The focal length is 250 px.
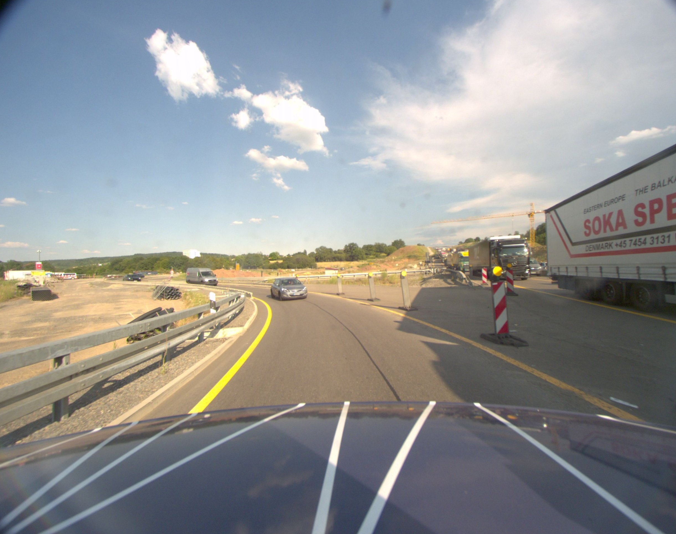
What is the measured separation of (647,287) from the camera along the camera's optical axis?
20.8ft

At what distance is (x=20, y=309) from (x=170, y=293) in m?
9.72

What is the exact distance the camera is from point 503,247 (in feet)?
70.1

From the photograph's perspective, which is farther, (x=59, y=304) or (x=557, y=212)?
(x=59, y=304)

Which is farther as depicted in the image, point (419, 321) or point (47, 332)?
point (47, 332)

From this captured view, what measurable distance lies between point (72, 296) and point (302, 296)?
29112 mm

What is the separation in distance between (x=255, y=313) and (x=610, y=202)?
1355cm

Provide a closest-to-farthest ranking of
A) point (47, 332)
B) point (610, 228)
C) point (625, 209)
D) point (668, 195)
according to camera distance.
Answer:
point (668, 195)
point (625, 209)
point (610, 228)
point (47, 332)

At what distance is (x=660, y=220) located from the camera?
583cm

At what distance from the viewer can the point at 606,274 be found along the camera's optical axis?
7775 mm

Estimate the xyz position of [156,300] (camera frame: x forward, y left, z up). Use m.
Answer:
(25.10, 17.55, -3.25)

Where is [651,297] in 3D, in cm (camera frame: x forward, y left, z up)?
(624, -813, -79)

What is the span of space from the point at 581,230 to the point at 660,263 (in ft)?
12.0

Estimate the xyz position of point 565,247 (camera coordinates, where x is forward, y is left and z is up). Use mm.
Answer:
(10166, -9455, 797)

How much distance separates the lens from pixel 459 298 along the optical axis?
12.6 m

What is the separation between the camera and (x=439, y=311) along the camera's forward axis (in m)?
9.53

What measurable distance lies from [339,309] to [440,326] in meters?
5.27

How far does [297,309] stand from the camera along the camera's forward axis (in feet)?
41.1

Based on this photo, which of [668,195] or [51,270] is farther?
[51,270]

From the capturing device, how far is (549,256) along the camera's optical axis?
11.7m

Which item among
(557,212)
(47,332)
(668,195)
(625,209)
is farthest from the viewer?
(47,332)

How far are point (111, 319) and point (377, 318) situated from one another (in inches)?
699

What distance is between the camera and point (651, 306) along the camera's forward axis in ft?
20.3
